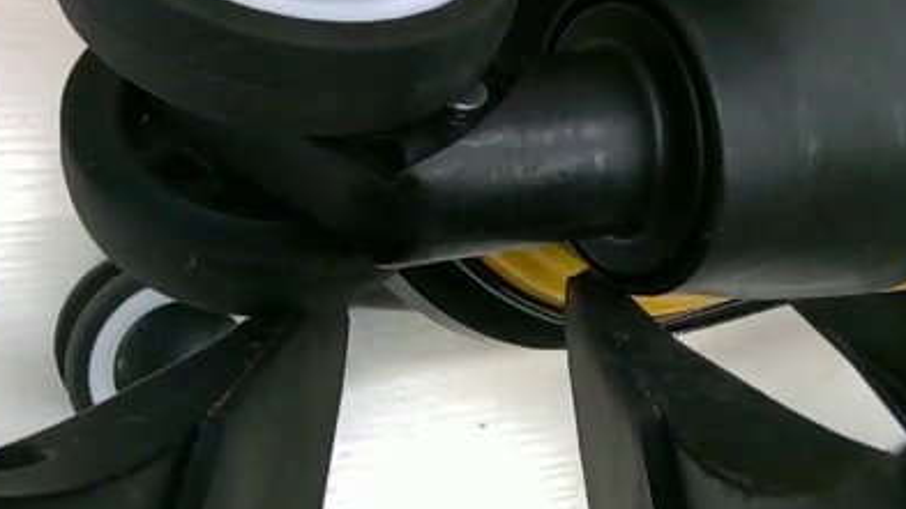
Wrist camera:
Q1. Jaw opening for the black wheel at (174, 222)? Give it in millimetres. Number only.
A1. 17

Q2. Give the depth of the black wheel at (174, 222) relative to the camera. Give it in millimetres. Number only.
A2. 106

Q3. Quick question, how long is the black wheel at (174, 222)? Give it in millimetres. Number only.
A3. 37

